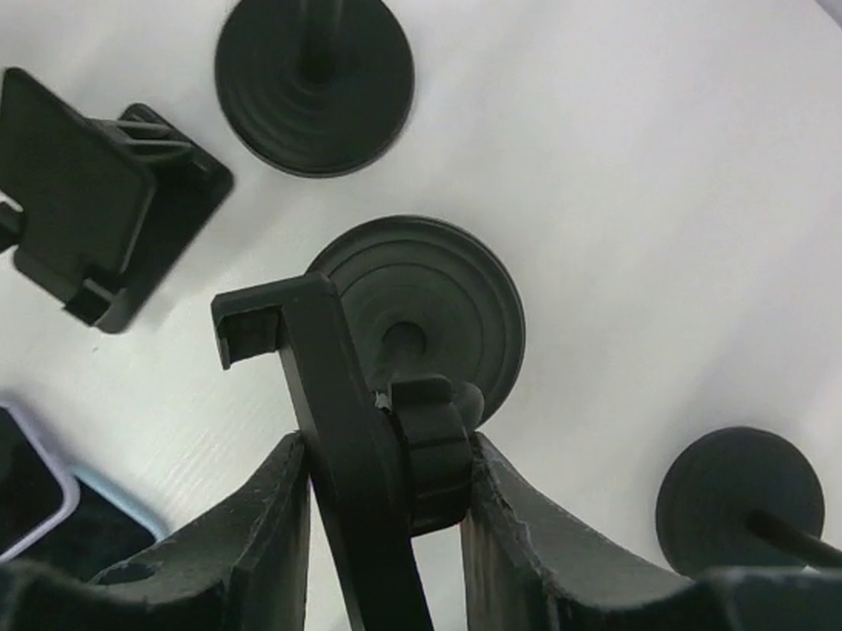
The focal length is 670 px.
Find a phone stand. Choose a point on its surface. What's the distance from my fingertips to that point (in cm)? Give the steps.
Where the fingertips would meet: at (388, 445), depth ≈ 15.0 cm
Phone stand: at (116, 188), depth ≈ 26.5 cm
Forward = object depth − fingertip depth = 26.5 − 15.0 = 11.5 cm
Right of the fingertips ≈ -11.1 cm
Down from the fingertips ≈ -9.0 cm
Distance = √(forward² + right² + down²) = √(11.5² + (-11.1)² + (-9.0)²) = 18.3 cm
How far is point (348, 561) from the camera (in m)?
0.115
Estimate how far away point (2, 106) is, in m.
0.258
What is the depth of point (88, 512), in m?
0.365
